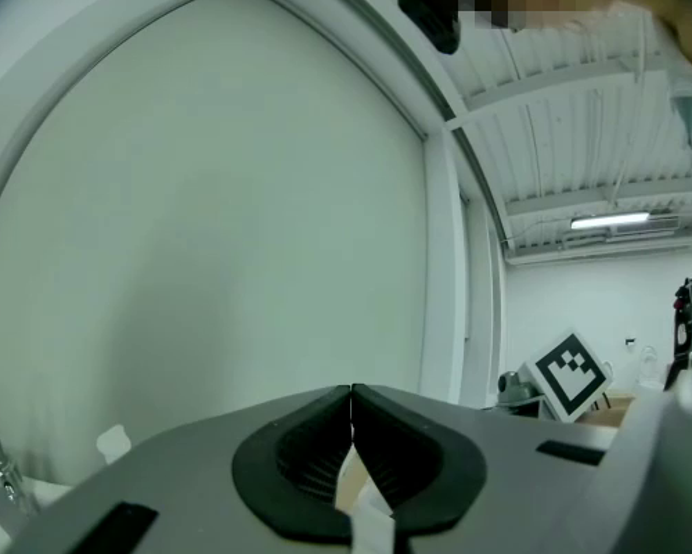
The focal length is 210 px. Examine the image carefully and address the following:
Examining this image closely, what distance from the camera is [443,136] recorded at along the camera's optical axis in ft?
4.548

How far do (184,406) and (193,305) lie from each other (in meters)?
0.215

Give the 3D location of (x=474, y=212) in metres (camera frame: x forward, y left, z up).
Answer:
(2.089, -1.434, 0.744)

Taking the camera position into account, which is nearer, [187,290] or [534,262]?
[187,290]

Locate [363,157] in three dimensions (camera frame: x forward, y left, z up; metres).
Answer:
(0.882, -0.076, 0.546)

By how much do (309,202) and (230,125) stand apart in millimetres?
324

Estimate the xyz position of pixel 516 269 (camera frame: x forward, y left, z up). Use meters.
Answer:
(3.561, -3.503, 0.200)

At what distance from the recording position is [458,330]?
3.415 feet

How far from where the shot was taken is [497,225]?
2.835 meters

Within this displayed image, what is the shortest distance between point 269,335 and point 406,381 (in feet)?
2.434

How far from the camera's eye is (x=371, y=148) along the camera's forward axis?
94.3 cm

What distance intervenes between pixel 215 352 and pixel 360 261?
559 mm

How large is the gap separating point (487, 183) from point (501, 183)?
45.4 cm

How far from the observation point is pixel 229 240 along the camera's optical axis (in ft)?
1.493

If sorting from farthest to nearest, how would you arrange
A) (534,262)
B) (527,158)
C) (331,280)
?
1. (534,262)
2. (527,158)
3. (331,280)

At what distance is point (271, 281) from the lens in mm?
522

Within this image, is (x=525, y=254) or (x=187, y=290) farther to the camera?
(x=525, y=254)

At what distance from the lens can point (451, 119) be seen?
1393mm

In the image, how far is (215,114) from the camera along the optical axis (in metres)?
0.439

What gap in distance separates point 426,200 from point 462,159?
91.2cm

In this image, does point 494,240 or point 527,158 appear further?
point 494,240

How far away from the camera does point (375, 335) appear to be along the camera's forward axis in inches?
31.20

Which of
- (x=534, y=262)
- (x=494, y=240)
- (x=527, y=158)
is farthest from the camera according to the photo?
(x=534, y=262)
